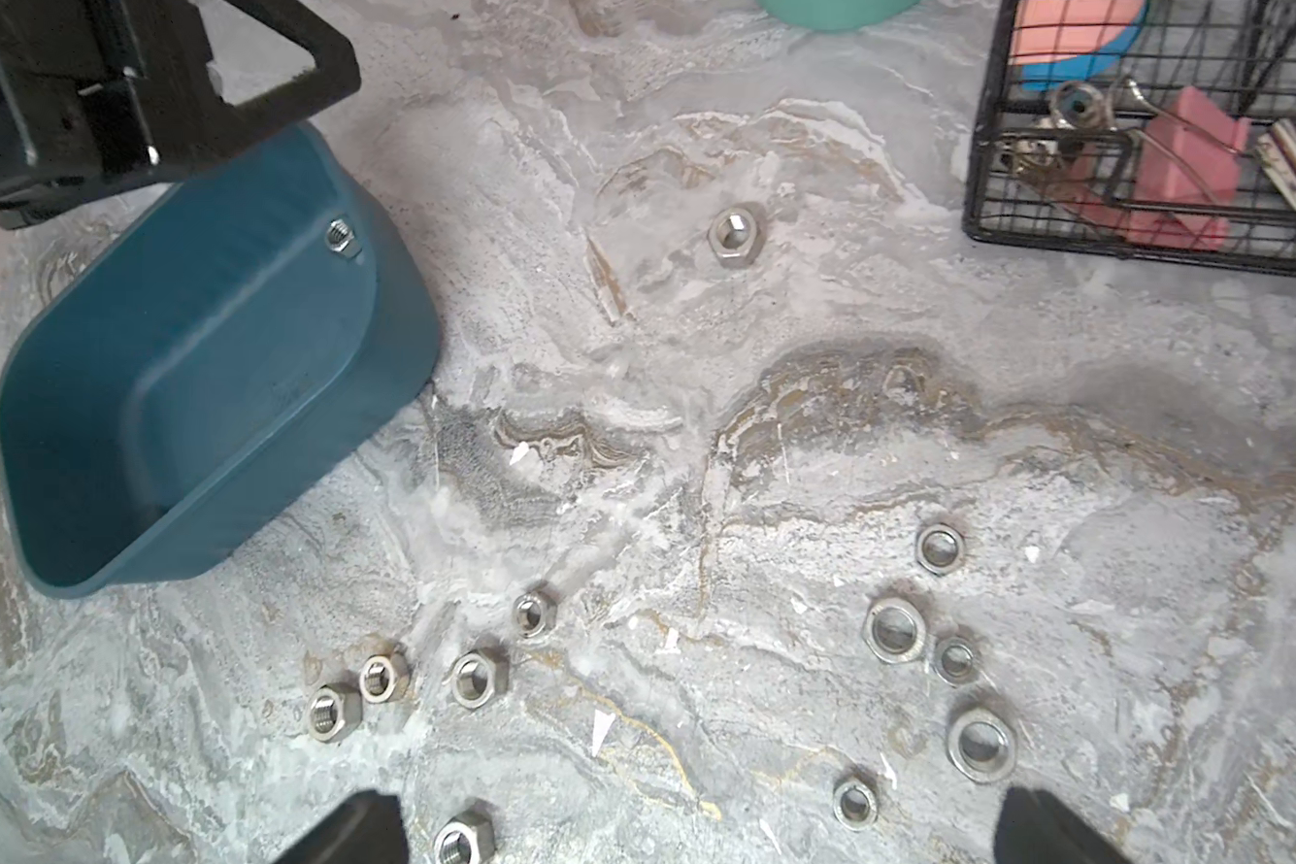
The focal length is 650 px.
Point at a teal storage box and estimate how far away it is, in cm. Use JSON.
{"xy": [209, 370], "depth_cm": 41.3}
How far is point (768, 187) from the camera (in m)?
0.329
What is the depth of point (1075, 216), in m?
0.260
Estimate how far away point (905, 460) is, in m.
0.282
